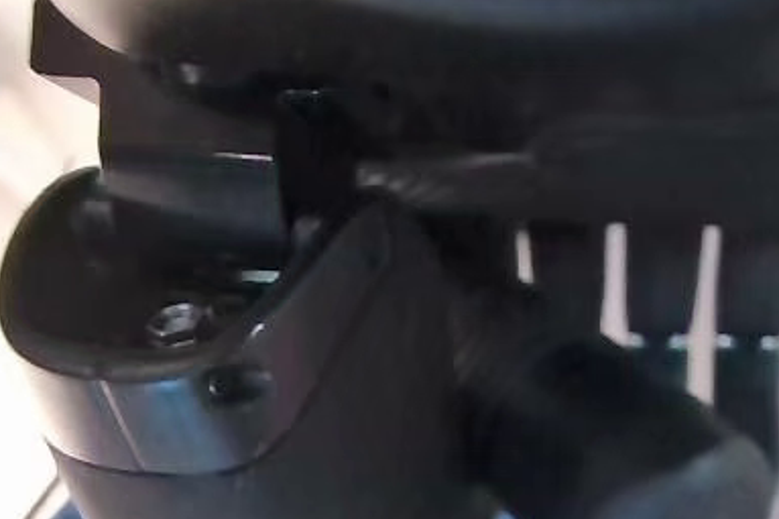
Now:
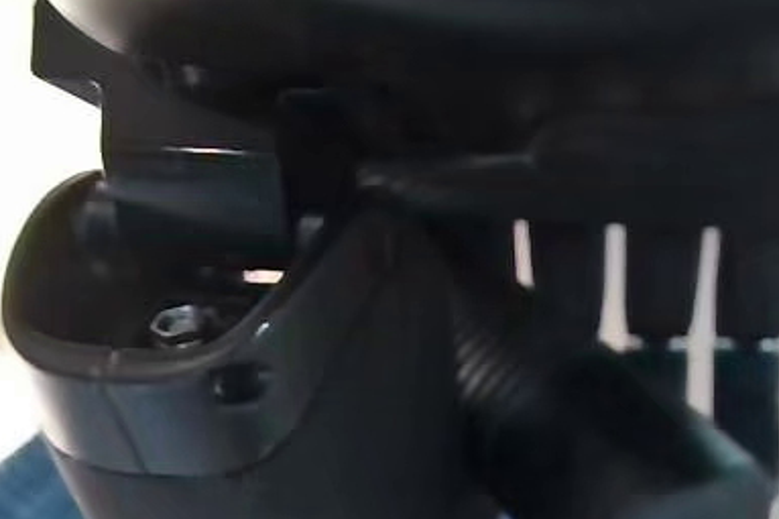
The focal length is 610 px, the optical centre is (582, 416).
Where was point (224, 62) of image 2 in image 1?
on the gripper
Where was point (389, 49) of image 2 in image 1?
on the gripper
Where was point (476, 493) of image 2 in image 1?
on the gripper
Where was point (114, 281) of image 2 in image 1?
on the gripper
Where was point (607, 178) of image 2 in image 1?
on the gripper
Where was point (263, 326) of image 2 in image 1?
on the gripper
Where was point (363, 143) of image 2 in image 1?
on the gripper
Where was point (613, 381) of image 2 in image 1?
on the gripper
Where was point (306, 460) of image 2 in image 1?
on the gripper
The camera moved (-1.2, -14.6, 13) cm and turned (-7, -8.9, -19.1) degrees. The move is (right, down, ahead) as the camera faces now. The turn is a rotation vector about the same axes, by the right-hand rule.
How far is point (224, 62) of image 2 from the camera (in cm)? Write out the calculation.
In image 1: it moves with the camera, so can't triangulate
Depth: about 5.4 cm
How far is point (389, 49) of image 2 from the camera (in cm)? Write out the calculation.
In image 1: it moves with the camera, so can't triangulate
Depth: about 5.0 cm
